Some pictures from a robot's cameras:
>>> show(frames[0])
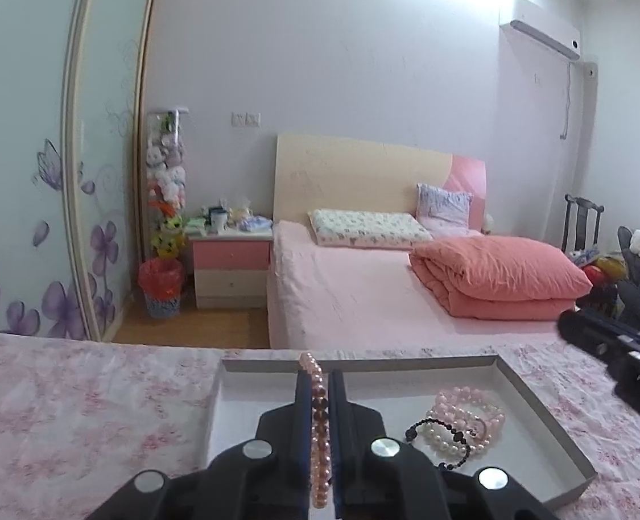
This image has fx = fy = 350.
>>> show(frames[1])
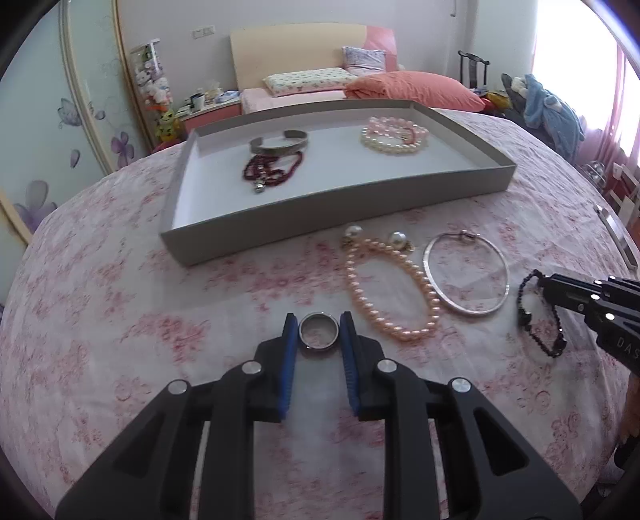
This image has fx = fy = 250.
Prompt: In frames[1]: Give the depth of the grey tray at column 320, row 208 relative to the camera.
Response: Approx. 15 cm.

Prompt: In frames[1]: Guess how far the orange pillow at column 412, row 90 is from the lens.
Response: Approx. 93 cm.

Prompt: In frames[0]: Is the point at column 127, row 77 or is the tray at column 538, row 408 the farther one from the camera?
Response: The point at column 127, row 77.

